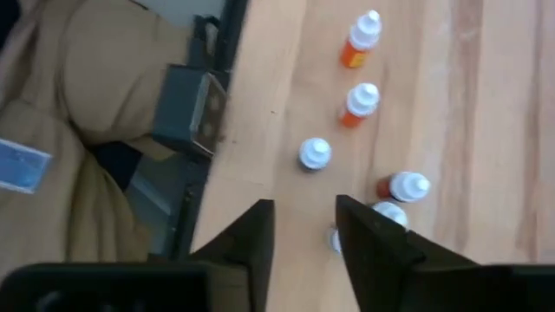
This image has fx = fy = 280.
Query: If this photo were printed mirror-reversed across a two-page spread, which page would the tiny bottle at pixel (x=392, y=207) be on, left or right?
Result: left
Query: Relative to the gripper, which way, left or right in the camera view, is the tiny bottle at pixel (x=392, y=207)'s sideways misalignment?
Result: right
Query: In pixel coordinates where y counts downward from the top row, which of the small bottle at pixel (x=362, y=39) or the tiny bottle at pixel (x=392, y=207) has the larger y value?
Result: the tiny bottle
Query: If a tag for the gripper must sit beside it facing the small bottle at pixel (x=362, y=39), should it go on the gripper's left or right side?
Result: right
